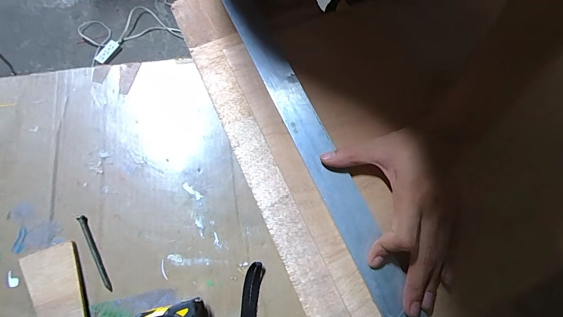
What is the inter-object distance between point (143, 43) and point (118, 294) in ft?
4.15

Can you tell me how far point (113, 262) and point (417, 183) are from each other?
0.30 meters

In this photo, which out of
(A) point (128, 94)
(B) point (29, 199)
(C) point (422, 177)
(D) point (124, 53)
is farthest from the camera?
(D) point (124, 53)

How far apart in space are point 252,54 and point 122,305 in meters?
0.29

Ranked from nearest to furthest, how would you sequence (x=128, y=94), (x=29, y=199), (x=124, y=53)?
(x=29, y=199)
(x=128, y=94)
(x=124, y=53)

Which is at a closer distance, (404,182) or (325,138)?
(404,182)

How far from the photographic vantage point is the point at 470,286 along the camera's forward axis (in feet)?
0.92

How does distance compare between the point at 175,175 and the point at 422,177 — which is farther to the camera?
the point at 175,175

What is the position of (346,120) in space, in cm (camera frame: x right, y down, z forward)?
(7.3, -4.2, 33.2)

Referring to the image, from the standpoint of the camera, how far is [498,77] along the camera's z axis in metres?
0.29

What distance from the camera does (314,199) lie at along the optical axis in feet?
0.99

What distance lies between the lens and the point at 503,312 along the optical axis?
0.28m

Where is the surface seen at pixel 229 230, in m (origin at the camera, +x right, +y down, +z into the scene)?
(-0.053, 0.073, 0.302)

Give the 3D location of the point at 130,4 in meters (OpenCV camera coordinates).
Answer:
(-0.693, -0.703, 1.355)

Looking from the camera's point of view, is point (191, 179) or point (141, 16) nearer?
point (191, 179)

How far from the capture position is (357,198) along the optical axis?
300 mm

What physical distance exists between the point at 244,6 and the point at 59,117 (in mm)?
252

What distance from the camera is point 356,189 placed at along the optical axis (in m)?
0.30

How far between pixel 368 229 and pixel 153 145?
9.68 inches

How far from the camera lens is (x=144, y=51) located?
1.27 meters

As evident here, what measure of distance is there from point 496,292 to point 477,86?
19.9cm

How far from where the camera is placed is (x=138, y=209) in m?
0.30

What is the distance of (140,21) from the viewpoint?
1.32 meters
